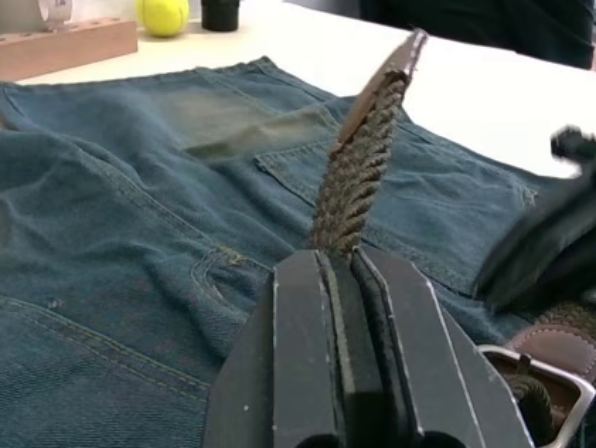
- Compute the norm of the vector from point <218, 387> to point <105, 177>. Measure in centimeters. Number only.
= 29
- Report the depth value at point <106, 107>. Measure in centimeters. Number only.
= 47
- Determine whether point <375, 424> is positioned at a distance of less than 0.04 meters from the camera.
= Nope.
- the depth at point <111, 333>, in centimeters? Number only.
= 23
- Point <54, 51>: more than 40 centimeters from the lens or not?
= Yep.
